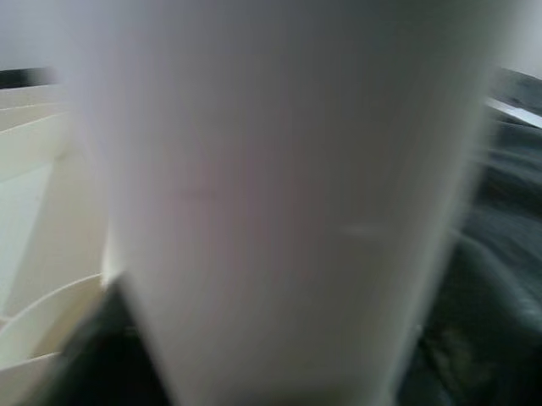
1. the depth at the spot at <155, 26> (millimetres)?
75 mm
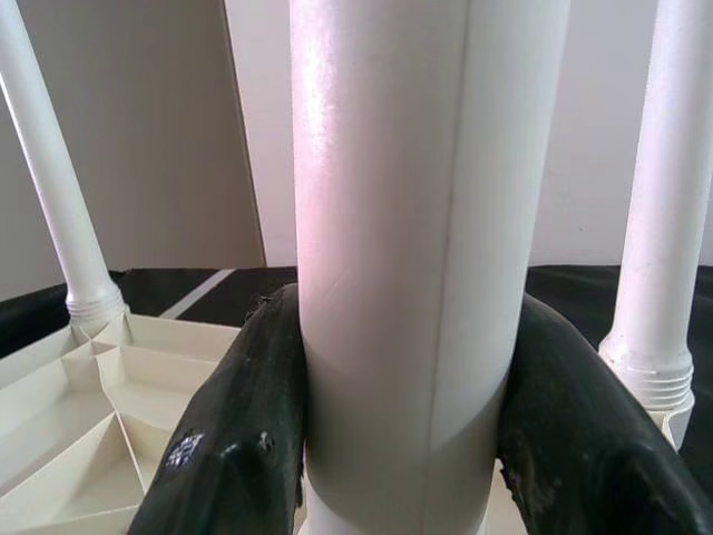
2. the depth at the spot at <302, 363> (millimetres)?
70 mm
